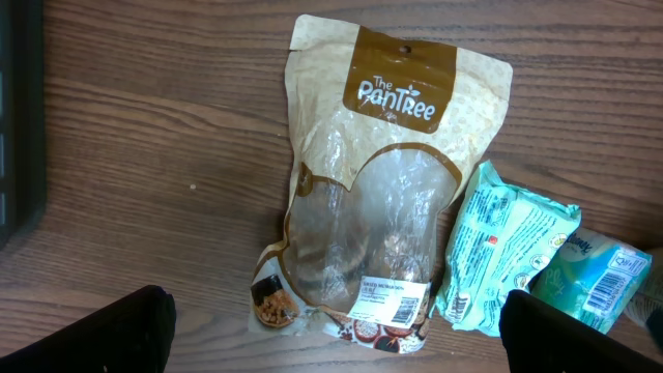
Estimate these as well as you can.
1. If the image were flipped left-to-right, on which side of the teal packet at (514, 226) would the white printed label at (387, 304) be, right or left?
right
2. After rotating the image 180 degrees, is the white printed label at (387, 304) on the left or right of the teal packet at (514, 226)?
right
